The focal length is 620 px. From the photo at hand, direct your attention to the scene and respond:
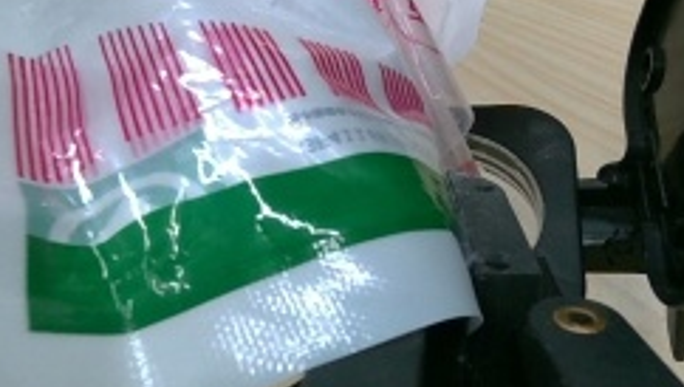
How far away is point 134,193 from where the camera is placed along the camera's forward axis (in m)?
0.083

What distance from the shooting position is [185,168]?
0.272ft

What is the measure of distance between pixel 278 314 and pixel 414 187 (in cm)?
2.4

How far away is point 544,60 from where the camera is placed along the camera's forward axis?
0.973 feet

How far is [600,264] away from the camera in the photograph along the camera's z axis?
13.2cm

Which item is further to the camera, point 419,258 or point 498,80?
point 498,80

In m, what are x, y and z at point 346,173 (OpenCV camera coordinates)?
(0.001, -0.003, 0.081)

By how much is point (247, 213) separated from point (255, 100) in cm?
1.7

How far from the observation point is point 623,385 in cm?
5.9

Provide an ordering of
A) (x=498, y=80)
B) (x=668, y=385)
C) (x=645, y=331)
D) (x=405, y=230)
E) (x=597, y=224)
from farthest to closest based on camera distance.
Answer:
1. (x=498, y=80)
2. (x=645, y=331)
3. (x=597, y=224)
4. (x=405, y=230)
5. (x=668, y=385)

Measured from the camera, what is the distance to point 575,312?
2.83 inches

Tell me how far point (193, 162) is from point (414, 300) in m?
0.034

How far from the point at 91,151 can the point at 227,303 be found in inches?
1.17

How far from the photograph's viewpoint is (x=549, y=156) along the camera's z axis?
148 mm

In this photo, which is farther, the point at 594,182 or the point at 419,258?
the point at 594,182

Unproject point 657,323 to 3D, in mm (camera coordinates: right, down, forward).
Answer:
(105, 43, 198)

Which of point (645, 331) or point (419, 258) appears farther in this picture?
point (645, 331)

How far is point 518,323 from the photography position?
78mm

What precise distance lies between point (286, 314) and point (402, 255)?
1.6cm

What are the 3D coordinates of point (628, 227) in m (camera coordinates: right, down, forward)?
(0.063, 0.007, 0.129)

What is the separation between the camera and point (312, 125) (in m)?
0.084

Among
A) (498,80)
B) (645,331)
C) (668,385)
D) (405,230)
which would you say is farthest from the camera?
(498,80)

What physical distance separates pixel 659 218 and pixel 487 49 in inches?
8.30
